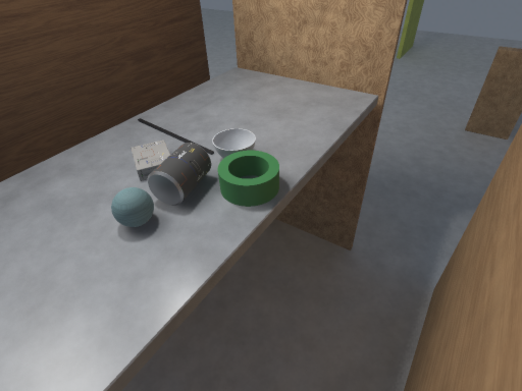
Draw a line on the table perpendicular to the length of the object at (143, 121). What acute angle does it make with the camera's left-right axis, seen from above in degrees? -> 49 degrees
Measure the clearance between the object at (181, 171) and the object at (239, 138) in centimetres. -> 3.1 centimetres
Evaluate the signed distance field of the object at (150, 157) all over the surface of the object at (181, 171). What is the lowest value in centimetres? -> 1.1 centimetres
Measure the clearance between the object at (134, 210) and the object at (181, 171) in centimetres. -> 2.0 centimetres
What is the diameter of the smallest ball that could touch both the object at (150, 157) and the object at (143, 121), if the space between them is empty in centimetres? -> 4.8 centimetres
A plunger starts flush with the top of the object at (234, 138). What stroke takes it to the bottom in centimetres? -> 4.4 centimetres
